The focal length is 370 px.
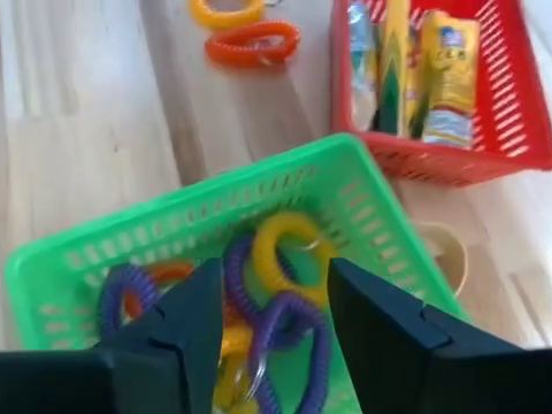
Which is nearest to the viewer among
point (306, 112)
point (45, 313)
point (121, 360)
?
point (121, 360)

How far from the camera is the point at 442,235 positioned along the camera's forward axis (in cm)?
22.9

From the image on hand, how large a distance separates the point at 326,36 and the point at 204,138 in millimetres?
127

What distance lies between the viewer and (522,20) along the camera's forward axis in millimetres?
233

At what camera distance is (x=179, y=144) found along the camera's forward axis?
0.715 feet

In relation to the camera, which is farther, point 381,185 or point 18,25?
point 18,25

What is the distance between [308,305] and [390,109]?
0.376ft

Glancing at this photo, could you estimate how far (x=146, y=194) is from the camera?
0.663 ft

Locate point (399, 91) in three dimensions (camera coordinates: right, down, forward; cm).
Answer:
(6.7, -6.3, 20.8)

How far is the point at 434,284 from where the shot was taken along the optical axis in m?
0.159

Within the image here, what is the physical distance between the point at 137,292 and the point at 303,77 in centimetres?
17.8

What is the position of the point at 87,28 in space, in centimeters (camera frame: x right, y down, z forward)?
(-12.4, -11.8, 23.5)

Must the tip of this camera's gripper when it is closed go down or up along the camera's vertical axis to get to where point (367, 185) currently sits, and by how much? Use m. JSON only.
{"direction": "up", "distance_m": 0.028}

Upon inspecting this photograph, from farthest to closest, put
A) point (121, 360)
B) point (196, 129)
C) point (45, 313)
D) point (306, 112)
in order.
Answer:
point (306, 112) → point (196, 129) → point (45, 313) → point (121, 360)

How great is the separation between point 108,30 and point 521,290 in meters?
0.305

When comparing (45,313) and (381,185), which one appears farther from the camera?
(381,185)

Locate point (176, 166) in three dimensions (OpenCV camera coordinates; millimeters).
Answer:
(-58, -24, 213)

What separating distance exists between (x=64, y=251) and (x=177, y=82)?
139 millimetres

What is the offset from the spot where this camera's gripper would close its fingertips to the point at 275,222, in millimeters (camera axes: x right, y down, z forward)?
(-3, -11, 82)

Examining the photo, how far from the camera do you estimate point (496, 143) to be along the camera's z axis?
22.9 cm

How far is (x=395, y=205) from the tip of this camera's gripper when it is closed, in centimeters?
7.8

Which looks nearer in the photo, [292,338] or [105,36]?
[292,338]

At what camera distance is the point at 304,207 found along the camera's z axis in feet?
0.677

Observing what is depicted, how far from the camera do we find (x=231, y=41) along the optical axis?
9.78 inches

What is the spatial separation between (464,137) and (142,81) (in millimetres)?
194

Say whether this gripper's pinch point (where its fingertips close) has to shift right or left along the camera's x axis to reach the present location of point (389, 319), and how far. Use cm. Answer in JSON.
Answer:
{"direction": "right", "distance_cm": 1.9}

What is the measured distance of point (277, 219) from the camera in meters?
0.193
